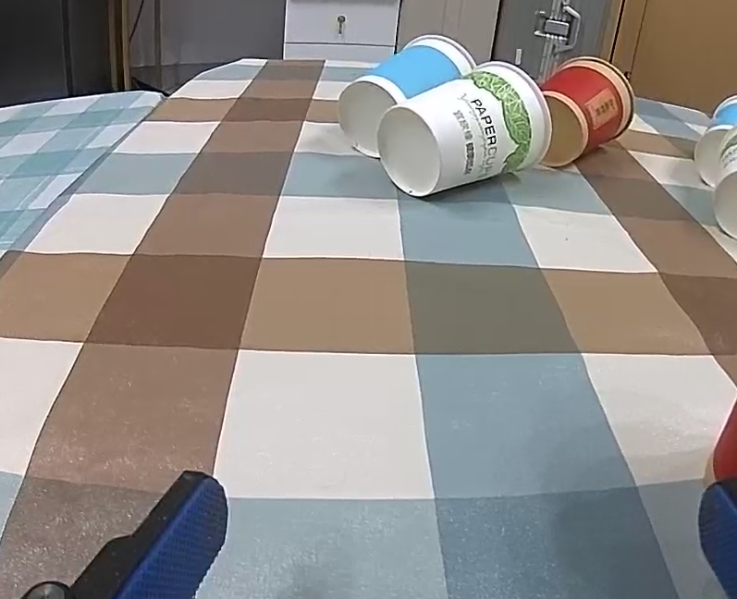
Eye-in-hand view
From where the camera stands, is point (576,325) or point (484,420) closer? point (484,420)
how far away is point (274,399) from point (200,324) 53 mm
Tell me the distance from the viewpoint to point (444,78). 348 mm
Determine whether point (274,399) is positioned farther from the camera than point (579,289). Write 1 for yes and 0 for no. 0
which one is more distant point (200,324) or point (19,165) point (19,165)
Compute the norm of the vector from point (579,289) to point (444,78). 177 mm
